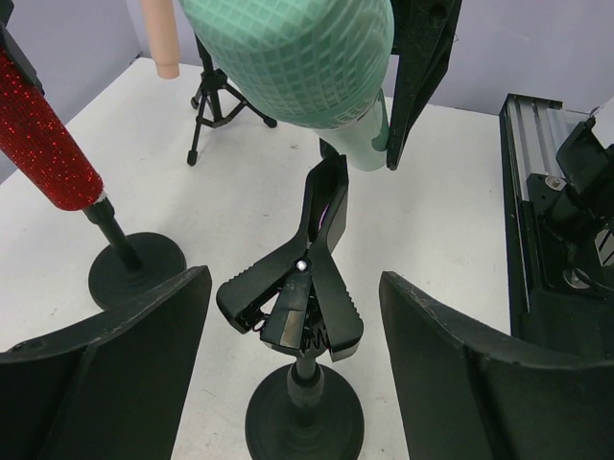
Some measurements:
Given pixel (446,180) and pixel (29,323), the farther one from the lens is pixel (446,180).
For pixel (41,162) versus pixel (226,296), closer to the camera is pixel (226,296).
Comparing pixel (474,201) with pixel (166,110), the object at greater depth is pixel (166,110).
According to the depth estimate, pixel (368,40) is 0.080m from the camera.
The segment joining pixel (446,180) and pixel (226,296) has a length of 0.475m.
